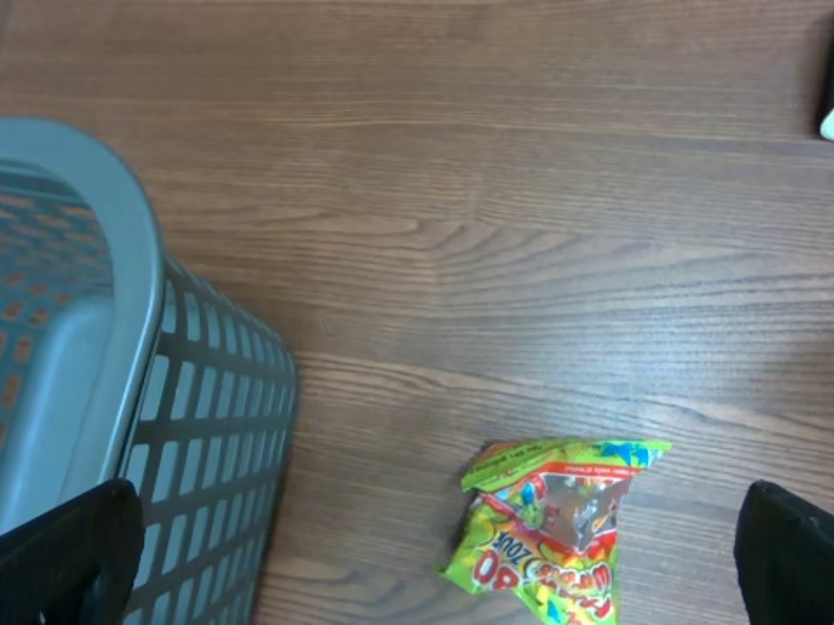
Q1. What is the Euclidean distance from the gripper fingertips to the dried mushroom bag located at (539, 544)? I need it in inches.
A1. 12.8 in

